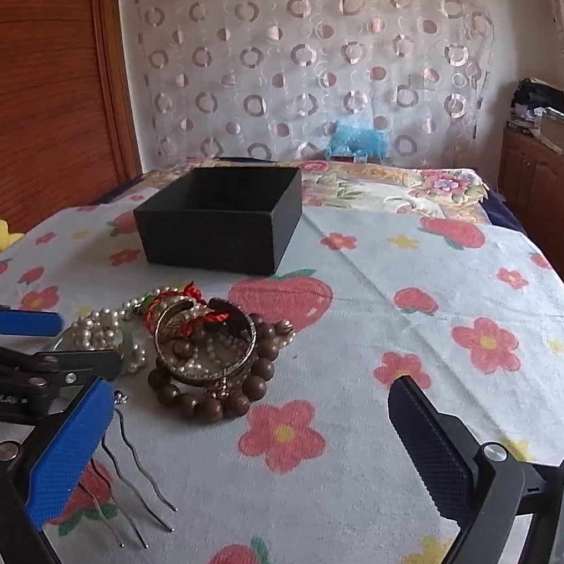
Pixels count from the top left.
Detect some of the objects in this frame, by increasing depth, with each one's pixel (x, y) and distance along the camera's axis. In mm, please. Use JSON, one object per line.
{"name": "silver bangle bracelet", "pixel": [243, 325], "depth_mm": 214}
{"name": "brown wooden bead bracelet", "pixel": [247, 346], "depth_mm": 214}
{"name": "black open box", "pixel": [243, 219], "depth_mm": 257}
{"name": "blue plastic bag", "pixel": [347, 140], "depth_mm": 1893}

